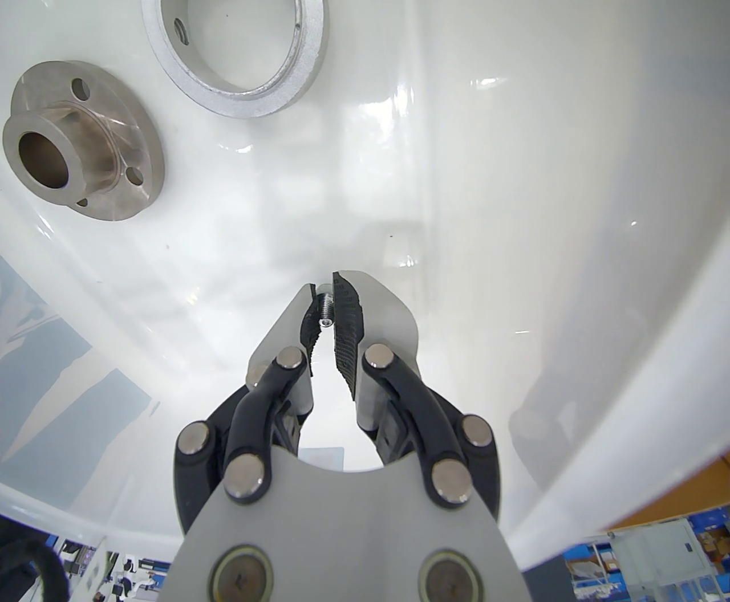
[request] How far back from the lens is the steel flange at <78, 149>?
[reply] I'd estimate 8.1cm.
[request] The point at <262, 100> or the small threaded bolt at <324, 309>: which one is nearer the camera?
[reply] It looks like the point at <262, 100> is nearer.
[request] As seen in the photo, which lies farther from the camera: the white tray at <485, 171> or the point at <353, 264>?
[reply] I think the point at <353, 264>.
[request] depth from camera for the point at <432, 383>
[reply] Roughly 19.0cm from the viewpoint.
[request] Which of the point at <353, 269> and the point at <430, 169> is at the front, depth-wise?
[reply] The point at <430, 169>.
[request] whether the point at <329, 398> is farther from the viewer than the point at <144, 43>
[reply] Yep.
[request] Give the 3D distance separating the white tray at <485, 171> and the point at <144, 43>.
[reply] The distance is about 12.1cm.
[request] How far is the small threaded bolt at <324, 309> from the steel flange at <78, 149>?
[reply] I get 9.9cm.
